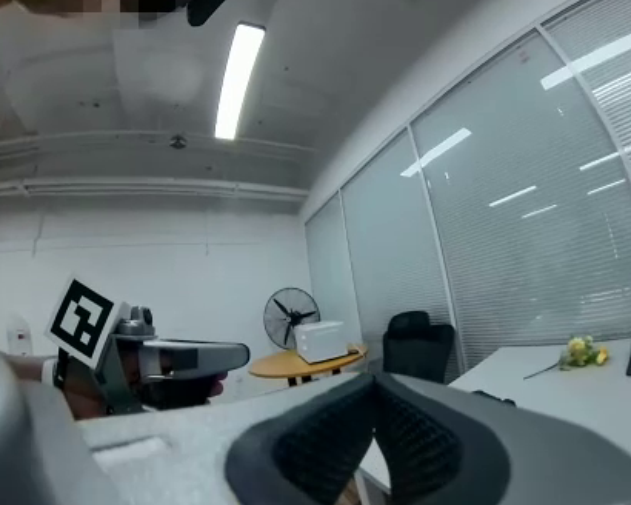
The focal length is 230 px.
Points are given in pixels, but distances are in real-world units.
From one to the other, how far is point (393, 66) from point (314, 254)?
2351 mm

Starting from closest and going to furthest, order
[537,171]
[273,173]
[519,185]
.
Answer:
[537,171]
[519,185]
[273,173]

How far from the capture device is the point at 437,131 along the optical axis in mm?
1333

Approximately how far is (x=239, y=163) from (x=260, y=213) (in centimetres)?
80.3

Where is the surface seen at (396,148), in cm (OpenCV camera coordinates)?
(62.3, -85.8, 171.6)

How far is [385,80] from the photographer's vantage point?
182.2cm

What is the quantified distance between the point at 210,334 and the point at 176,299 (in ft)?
2.070

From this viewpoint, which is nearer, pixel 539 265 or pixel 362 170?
pixel 539 265

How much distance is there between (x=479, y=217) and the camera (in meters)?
1.083

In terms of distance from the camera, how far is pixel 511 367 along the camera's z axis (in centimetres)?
66.2

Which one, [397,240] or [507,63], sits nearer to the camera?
[507,63]

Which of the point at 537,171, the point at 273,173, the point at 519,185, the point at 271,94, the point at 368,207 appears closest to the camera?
the point at 537,171

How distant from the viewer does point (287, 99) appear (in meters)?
2.687

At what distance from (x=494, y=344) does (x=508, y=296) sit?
0.964 feet

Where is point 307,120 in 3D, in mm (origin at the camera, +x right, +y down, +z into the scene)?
(-186, -1872, 3138)

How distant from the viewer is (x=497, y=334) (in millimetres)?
960

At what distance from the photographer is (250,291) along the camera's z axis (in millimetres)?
3153

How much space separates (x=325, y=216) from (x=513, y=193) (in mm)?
2161

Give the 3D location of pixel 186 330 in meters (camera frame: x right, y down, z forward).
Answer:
(-1.669, 0.957, 2.843)

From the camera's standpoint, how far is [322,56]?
7.154ft

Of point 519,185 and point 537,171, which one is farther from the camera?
point 519,185

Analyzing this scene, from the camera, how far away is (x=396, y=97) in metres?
1.701

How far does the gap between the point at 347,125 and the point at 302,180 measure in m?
1.315
